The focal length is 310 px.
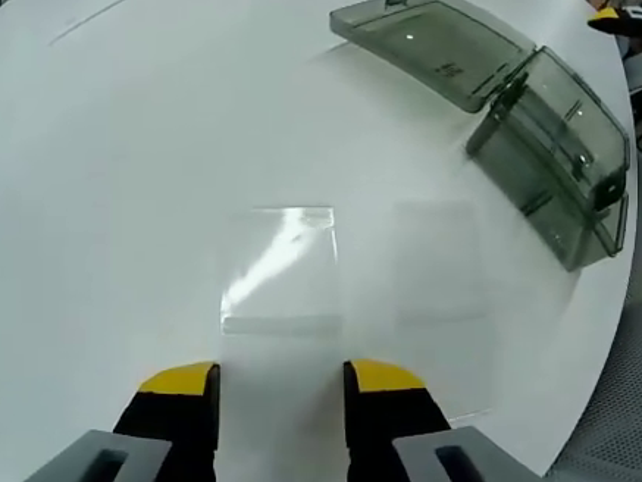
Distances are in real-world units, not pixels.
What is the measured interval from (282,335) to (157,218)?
0.083 m

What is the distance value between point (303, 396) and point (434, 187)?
124 millimetres

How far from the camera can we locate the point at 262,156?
15.5 cm

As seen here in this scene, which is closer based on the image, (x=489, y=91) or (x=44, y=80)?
(x=489, y=91)

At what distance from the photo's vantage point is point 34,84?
0.163 metres

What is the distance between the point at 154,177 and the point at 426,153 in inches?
6.02

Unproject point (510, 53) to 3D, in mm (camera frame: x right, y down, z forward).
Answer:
(169, -153, 191)

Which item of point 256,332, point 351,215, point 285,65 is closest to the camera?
point 256,332

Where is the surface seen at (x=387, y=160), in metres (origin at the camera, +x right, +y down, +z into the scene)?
(0.037, -0.043, 0.163)

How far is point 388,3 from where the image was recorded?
0.186m

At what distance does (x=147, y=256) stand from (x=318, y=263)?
8.1 cm

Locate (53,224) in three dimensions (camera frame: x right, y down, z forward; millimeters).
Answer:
(-151, -8, 127)

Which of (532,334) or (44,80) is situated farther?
(44,80)

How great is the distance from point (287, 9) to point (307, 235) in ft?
0.689

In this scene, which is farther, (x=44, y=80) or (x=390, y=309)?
(x=44, y=80)

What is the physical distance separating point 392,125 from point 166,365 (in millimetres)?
175

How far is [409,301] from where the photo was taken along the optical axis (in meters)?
0.138

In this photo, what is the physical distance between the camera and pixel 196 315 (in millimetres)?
124

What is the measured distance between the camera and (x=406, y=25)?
18.2cm

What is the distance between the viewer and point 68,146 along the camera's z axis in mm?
145

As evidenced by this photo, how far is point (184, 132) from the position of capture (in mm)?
156

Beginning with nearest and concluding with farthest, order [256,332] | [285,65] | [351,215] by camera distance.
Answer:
[256,332]
[351,215]
[285,65]

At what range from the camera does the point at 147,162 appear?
14.7cm
